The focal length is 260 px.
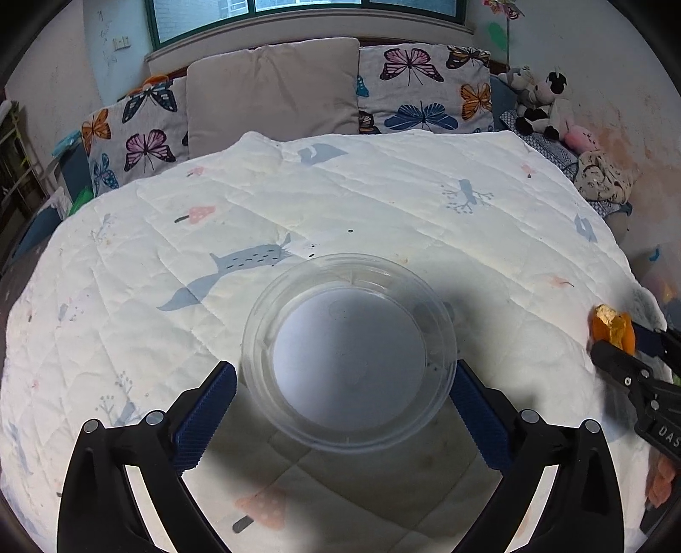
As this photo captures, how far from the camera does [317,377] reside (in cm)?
11.9

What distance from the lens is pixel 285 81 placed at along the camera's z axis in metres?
0.61

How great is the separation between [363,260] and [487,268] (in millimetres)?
83

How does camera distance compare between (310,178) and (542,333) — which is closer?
(542,333)

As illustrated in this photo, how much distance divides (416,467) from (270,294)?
117 millimetres

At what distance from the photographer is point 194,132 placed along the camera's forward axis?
665 millimetres

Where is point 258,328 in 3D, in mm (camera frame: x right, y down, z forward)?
(-43, 21, 133)

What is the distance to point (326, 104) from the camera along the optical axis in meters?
0.67

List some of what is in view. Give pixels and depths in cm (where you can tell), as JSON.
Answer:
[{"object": "clear round plastic container", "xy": [349, 362]}, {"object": "white quilt", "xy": [383, 192], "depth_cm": 19.6}, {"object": "peel", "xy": [613, 328]}]

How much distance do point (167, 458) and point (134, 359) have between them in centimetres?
10.9

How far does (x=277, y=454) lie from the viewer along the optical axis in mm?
98

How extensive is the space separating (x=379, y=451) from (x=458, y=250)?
0.432 feet

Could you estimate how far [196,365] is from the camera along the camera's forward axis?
0.12 metres

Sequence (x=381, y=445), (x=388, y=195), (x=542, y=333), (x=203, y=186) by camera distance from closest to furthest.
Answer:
(x=381, y=445)
(x=542, y=333)
(x=388, y=195)
(x=203, y=186)

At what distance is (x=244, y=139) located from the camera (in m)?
0.25

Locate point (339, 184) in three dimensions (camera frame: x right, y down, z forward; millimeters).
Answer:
(0, -86, 203)

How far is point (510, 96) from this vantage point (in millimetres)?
731

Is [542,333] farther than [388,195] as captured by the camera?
No
